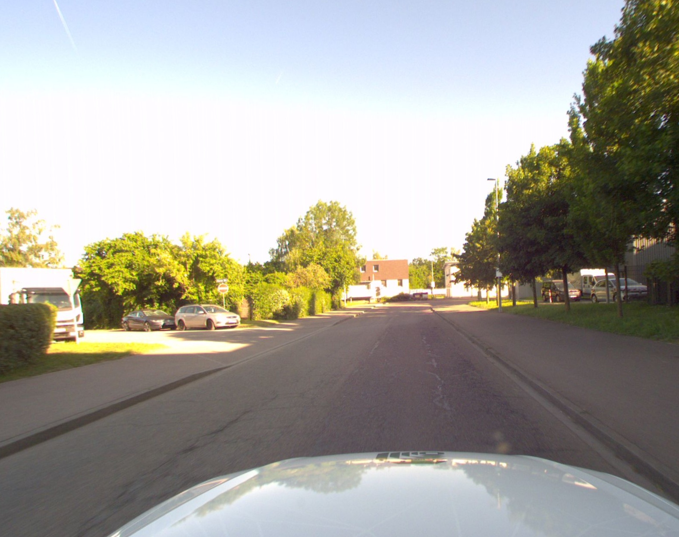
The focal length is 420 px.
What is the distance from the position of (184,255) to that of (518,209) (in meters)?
22.4

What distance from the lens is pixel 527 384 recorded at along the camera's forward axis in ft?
21.6

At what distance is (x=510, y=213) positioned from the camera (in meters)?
17.1

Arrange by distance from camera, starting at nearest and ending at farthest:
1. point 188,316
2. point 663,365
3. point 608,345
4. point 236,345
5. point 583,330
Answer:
point 663,365 → point 608,345 → point 583,330 → point 236,345 → point 188,316

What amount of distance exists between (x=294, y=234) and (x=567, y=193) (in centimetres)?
4689

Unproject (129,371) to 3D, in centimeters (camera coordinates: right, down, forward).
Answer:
(-490, 247, 1083)

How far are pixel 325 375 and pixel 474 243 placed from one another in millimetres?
27810

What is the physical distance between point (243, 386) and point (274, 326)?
1719cm

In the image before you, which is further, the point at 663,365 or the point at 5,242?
the point at 5,242

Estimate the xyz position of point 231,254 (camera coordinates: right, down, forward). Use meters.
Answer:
(-7.47, -0.96, 32.13)

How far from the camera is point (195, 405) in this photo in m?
6.96

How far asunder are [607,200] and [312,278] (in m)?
28.9

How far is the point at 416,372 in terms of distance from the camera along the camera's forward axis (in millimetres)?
8060

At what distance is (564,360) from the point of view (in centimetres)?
773

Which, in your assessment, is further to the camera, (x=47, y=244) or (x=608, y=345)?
(x=47, y=244)

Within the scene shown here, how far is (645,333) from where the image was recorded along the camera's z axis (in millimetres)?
9808

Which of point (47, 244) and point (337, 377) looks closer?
point (337, 377)

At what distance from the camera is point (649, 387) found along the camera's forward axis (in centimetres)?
516

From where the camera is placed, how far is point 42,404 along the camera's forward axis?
294 inches

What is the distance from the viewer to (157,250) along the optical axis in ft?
98.5

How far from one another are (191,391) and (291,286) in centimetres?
2497

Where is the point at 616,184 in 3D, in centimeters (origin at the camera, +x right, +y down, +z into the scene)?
(632, -192, 877)

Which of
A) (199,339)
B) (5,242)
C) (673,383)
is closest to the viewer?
(673,383)
